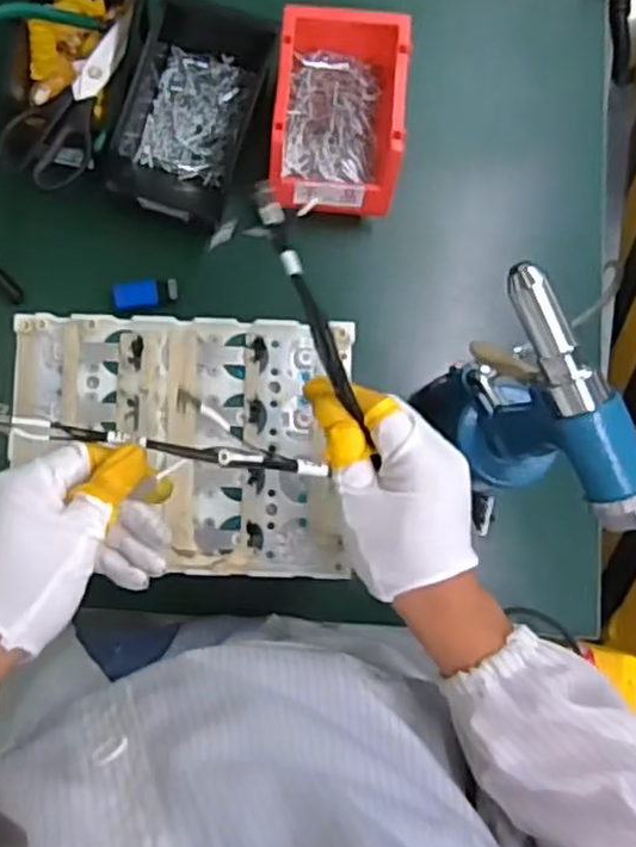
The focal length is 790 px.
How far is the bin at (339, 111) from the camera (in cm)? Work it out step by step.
Opposite edges: (347, 9), (331, 216)
Real size ~ 17.8 cm
Size in the image = sqrt((347 - 331)**2 + (216 - 9)**2) = 208 px
Distance from the camera = focal length * real size / size in the image = 790 * 17.8 / 208 = 67.6 cm
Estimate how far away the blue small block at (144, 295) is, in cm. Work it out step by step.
Opposite edges: (111, 300), (178, 293)
Real size ~ 6.0 cm
Size in the image = sqrt((178 - 111)**2 + (300 - 293)**2) = 67 px
Distance from the camera = focal length * real size / size in the image = 790 * 6.0 / 67 = 70.7 cm
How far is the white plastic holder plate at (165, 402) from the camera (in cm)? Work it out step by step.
Opposite edges: (12, 413), (311, 413)
Real size ~ 20.5 cm
Size in the image = 311 - 12 = 299 px
Distance from the camera = focal length * real size / size in the image = 790 * 20.5 / 299 = 54.2 cm
